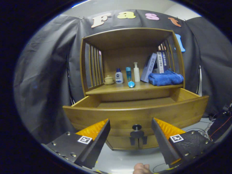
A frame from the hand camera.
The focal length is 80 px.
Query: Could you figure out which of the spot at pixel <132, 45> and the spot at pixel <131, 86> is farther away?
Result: the spot at pixel <132, 45>
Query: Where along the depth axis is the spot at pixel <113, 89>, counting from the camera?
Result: 40.4 cm
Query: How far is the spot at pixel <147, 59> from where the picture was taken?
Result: 60.6 cm
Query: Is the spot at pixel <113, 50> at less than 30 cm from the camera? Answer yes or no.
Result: no
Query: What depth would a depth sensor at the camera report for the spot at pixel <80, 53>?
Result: 38.3 cm
